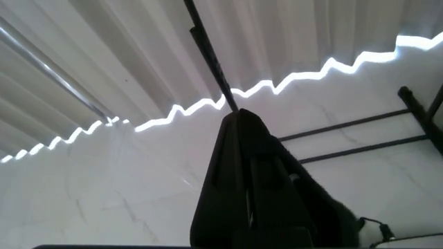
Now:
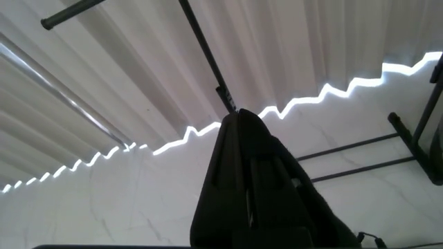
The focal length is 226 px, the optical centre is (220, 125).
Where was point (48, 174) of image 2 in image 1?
[25, 152]
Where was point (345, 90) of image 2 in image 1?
[351, 65]
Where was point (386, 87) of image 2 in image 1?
[399, 62]
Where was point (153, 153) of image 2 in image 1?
[135, 130]
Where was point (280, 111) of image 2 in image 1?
[275, 86]
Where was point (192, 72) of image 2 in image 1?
[177, 35]
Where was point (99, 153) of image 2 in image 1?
[79, 129]
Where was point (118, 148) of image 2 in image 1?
[100, 122]
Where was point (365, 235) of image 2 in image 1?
[367, 221]
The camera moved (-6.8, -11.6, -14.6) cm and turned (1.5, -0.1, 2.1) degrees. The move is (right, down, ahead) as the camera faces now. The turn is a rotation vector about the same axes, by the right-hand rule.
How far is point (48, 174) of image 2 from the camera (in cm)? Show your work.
In image 1: (25, 152)
Lens distortion: too large to triangulate
Depth ~ 200.8 cm
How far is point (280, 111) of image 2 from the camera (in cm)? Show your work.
In image 1: (275, 86)
Lens distortion: small
With the camera's turn undone = (275, 86) rotated by (-1.5, 0.1, -2.1) degrees = (274, 90)
Parallax in y = 90 - 111 = -21 px
Pixels from centre = 90 - 125 = -35 px
Depth = (focal length * move down - pixels from centre * move ahead) / parallax = (226 * (-11.6) - (-35) * (-14.6)) / (-21) = (-2621.6 - 511) / (-21) = -3132.6 / (-21) = 149.2 cm
